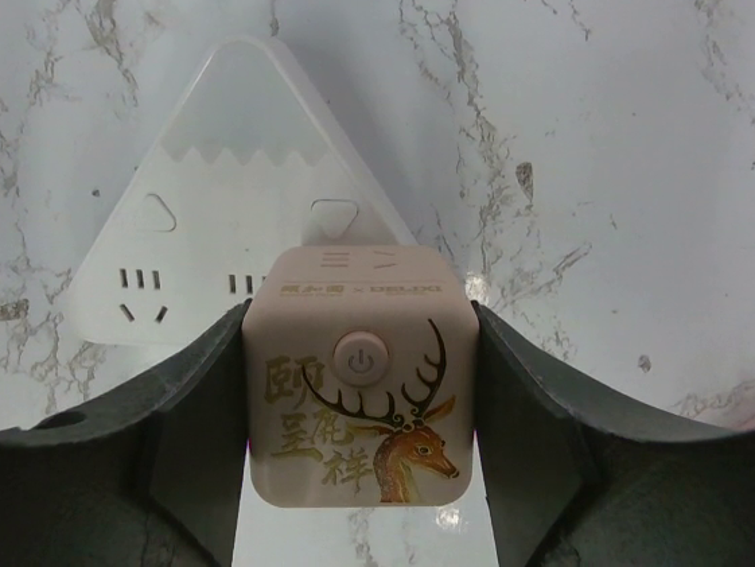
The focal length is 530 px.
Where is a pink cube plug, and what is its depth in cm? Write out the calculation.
Position in the image: (360, 391)
Opposite edges: (246, 376), (473, 376)
Size in the image = 473 - 246 = 227 px
True size: about 5.2 cm
Depth = focal length * true size / size in the image = 530 * 5.2 / 227 = 12.1 cm
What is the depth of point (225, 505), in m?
0.108
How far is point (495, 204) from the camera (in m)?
0.220
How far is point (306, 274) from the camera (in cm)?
14.0
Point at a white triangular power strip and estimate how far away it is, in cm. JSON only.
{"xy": [211, 190], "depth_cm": 18.4}
